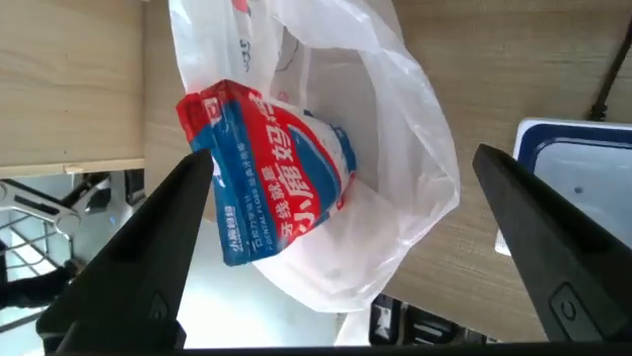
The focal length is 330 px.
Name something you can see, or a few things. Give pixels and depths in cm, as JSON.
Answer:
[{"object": "package", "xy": [276, 197], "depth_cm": 26.8}, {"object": "bag", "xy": [408, 115], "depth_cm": 27.9}, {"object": "scanner", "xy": [579, 197], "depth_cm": 20.9}]

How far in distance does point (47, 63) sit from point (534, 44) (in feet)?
1.928

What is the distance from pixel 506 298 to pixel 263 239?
0.726 ft

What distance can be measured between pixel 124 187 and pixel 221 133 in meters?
1.649

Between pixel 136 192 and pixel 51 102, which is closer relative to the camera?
pixel 51 102

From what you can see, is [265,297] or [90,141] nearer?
[90,141]

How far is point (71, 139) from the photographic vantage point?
0.512 m

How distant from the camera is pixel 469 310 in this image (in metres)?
0.311

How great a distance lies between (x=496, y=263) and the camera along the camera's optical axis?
29.4 cm

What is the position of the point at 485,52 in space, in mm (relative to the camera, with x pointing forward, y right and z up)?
(283, 147, 109)

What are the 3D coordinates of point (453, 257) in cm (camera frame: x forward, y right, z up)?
(31.4, 13.1, -7.5)

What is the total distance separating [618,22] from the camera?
0.235 metres

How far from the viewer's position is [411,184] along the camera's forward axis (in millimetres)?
310

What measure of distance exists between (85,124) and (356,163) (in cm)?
44.6

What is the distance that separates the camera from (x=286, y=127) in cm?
30.7

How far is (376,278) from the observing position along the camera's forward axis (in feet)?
0.911

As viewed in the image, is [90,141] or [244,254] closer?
[244,254]

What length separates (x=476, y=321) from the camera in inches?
12.13
